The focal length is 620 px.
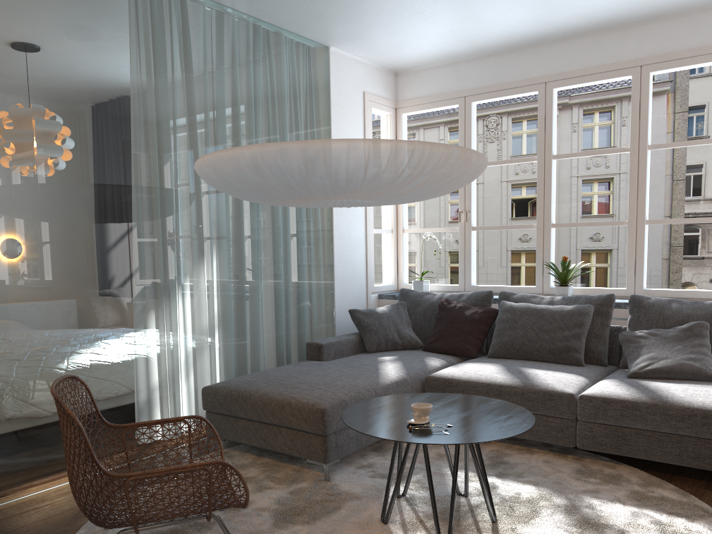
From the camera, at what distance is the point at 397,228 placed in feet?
19.1

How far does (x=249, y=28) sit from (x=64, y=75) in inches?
57.1

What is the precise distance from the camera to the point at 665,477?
10.4 feet

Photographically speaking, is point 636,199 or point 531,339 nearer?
point 531,339

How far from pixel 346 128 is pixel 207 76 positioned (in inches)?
57.3

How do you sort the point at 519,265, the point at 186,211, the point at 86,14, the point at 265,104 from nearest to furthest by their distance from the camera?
the point at 86,14 → the point at 186,211 → the point at 265,104 → the point at 519,265

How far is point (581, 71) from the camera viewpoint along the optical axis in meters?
4.80

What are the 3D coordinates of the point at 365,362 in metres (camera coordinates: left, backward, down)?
(-0.06, -4.22, 0.65)

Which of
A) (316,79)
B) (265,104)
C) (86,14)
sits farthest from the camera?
(316,79)

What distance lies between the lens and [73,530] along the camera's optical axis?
266 cm

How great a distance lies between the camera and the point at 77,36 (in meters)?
3.34

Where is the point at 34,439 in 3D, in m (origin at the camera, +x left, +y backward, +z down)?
(1.63, -3.10, 0.87)

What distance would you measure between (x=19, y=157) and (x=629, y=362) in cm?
353

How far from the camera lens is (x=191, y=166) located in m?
3.92

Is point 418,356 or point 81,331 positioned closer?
point 81,331

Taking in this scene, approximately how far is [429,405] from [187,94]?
2468mm

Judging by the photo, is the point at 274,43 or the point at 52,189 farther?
the point at 274,43

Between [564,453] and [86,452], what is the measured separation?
2617 mm

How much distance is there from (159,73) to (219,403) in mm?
1964

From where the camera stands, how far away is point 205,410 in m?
3.99

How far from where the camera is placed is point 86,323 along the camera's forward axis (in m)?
3.34

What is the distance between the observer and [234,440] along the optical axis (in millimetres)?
3585

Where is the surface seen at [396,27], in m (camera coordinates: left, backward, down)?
(-0.29, -4.61, -1.71)
